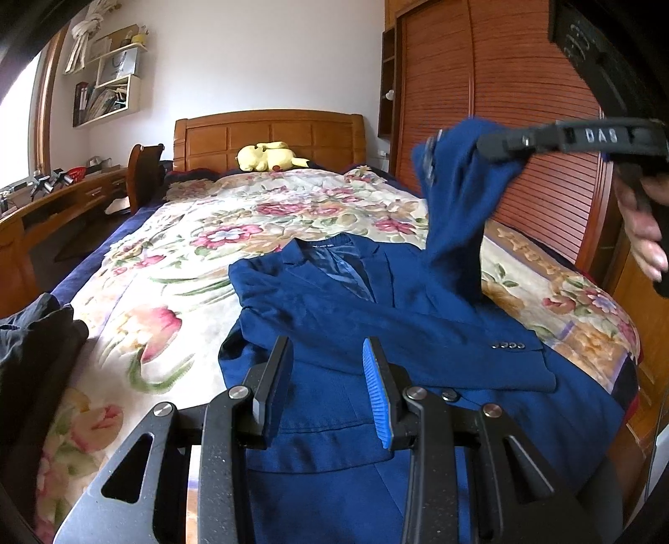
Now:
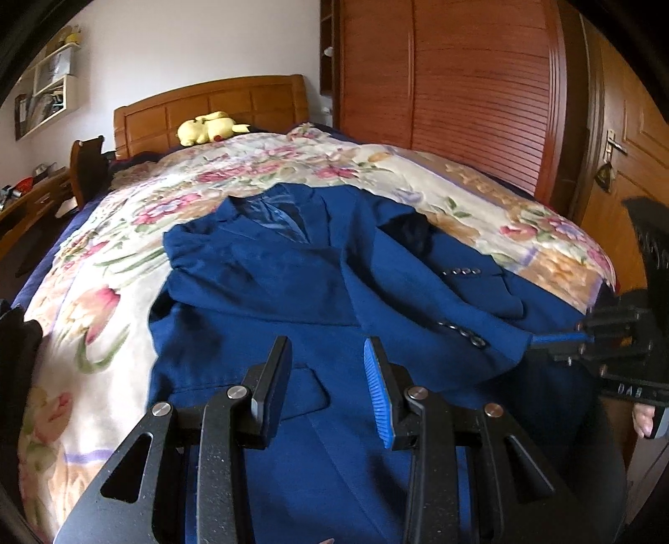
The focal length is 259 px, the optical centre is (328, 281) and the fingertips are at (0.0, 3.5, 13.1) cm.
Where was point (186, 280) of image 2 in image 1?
[259, 323]
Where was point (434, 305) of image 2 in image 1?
[478, 373]
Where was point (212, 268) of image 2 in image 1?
[284, 314]
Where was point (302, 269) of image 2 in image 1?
[370, 329]
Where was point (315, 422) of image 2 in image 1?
[381, 471]
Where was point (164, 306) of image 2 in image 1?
[235, 345]
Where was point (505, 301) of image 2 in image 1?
[542, 376]
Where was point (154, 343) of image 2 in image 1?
[224, 380]
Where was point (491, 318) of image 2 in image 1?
[526, 390]
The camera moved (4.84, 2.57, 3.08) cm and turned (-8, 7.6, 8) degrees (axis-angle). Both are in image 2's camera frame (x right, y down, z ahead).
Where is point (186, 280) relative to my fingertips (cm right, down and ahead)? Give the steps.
Same point in image 1: (259, 323)
Lens distortion: too large to triangulate
Depth ~ 27.8 cm
Right of the camera ~ -17.1 cm
Down from the camera ~ -0.2 cm
Offset = (right, down, depth) - fingertips = (-17.1, -0.2, 27.8) - (0.0, 3.5, 13.1) = (-17.1, -3.7, 14.7) cm
Would the fingertips close on that exact spot? no
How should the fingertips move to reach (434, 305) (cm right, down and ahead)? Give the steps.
Same point in image 1: (478, 373)
Lens distortion: too large to triangulate
Depth ~ 25.2 cm
Right of the camera ~ 11.0 cm
Down from the camera ~ 2.5 cm
Offset = (right, down, depth) - fingertips = (11.0, 2.5, 25.2) - (0.0, 3.5, 13.1) = (11.0, -1.0, 12.1) cm
Would the fingertips close on that exact spot? no
